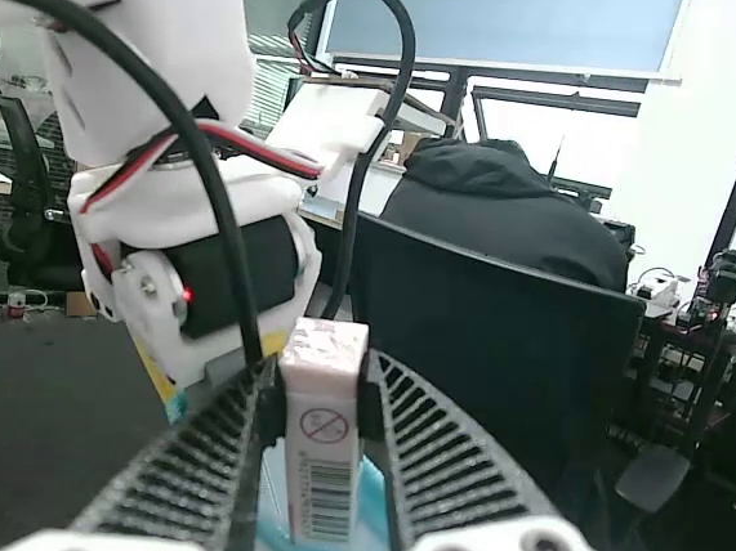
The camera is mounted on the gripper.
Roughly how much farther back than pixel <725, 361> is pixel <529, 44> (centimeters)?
Depth difference is 138.4 cm.
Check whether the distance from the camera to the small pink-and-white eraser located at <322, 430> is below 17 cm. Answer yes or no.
yes
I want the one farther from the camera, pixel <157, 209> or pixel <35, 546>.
That's pixel <157, 209>.
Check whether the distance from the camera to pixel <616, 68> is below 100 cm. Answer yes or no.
no
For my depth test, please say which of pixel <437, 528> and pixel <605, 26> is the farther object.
Pixel <605, 26> is deeper.
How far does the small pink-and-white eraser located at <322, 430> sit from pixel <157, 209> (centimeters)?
Roughly 8.0 cm.
